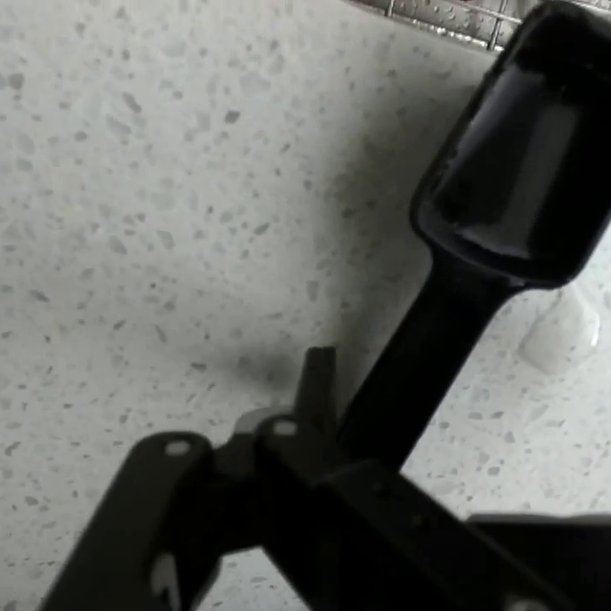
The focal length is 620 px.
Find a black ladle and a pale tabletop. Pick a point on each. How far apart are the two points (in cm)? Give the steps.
Black ladle: at (545, 170), depth ≈ 13.3 cm
Pale tabletop: at (32, 255), depth ≈ 14.8 cm
Difference in the image plane ≈ 11.9 cm
Depth difference = 14.8 - 13.3 = 1.5 cm
Distance = √(difference in the image plane² + depth difference²) = √(11.9² + 1.5²) = 12.0 cm
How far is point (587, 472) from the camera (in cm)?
19.7
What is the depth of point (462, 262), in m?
0.14
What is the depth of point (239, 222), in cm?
15.3
